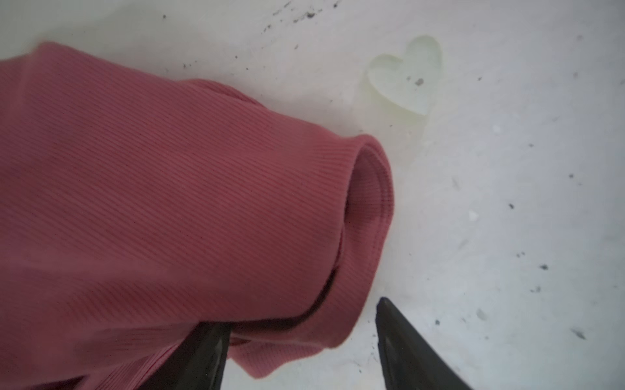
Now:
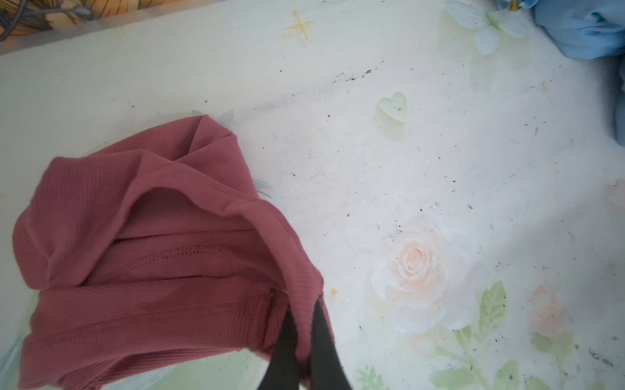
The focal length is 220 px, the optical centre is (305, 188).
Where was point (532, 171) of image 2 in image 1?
out of view
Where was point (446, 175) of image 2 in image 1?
[525, 250]
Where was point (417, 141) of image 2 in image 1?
[455, 162]
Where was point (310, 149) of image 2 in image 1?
hidden
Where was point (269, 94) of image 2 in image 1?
[144, 71]
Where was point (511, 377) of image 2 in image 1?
out of view
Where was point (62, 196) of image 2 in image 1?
out of view
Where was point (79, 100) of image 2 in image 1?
out of view
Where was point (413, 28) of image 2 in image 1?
out of view
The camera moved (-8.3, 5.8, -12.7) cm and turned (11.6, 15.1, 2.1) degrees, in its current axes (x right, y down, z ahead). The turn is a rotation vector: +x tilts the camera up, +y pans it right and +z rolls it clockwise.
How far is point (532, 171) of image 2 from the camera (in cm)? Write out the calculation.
In image 1: out of view, so can't triangulate
Depth: about 25.7 cm
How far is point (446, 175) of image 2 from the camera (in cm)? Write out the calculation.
In image 1: (525, 250)
Lens distortion: small
Corrected for the turn = (525, 250) rotated by (-11.6, -15.1, -2.1) degrees = (444, 278)
Parallax in y = 278 - 175 = 103 px
Pixels from centre = 278 - 188 = 90 px
Depth = (focal length * move down - pixels from centre * move ahead) / parallax = (220 * 5.8 - 90 * (-12.7)) / 103 = (1276 - (-1143)) / 103 = 2419 / 103 = 23.5 cm
